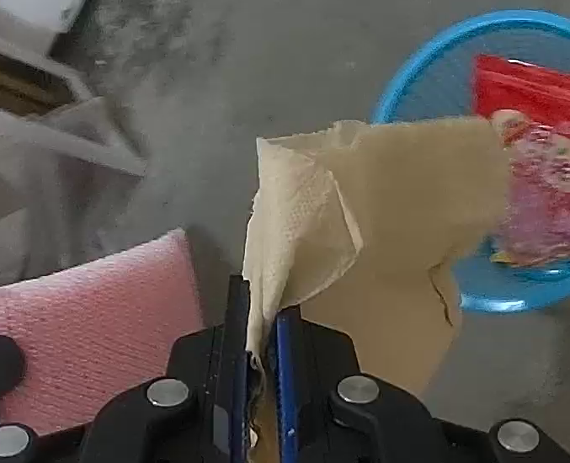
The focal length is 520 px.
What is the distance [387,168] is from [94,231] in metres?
1.123

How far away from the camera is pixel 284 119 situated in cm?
82.8

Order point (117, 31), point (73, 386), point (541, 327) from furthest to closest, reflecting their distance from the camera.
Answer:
point (117, 31)
point (541, 327)
point (73, 386)

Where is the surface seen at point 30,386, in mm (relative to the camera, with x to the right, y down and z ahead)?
(-75, 49, 138)

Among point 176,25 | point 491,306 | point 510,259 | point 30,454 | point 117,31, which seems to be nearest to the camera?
point 30,454

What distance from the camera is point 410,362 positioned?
0.145 meters

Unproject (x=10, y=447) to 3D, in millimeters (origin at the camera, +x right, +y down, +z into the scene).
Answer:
(-40, 34, 65)

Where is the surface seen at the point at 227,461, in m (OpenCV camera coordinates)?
(-0.008, 0.035, 0.073)

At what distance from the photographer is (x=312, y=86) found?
31.49 inches

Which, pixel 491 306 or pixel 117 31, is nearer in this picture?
pixel 491 306

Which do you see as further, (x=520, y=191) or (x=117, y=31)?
(x=117, y=31)

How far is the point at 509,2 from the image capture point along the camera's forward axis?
0.594m

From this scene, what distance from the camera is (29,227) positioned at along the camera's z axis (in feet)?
4.499

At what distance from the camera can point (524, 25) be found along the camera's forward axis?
379 millimetres

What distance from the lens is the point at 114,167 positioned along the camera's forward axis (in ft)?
3.396

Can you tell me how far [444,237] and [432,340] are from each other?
3.4 cm

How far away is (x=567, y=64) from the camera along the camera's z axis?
383mm

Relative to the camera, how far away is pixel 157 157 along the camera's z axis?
1042 millimetres

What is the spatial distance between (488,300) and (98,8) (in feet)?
4.767

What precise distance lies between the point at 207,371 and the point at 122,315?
81mm

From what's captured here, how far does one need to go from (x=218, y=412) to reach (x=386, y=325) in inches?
2.61

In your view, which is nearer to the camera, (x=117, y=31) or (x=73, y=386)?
(x=73, y=386)

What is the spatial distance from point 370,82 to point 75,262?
2.541 ft
